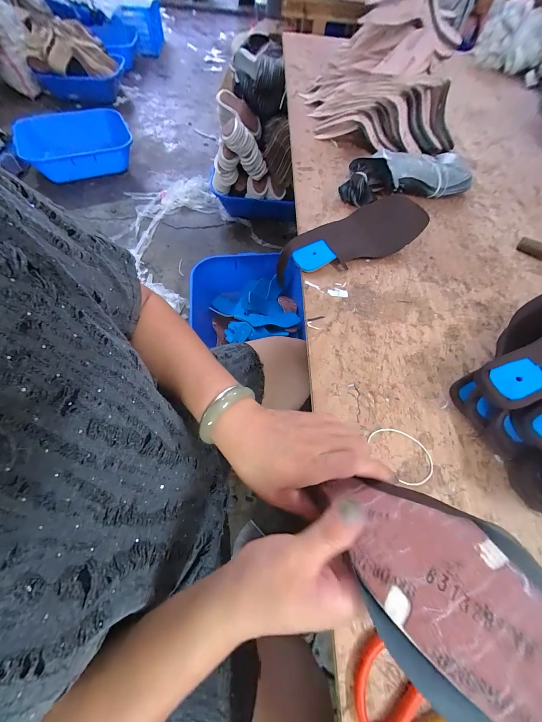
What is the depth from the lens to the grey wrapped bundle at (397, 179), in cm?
57.8
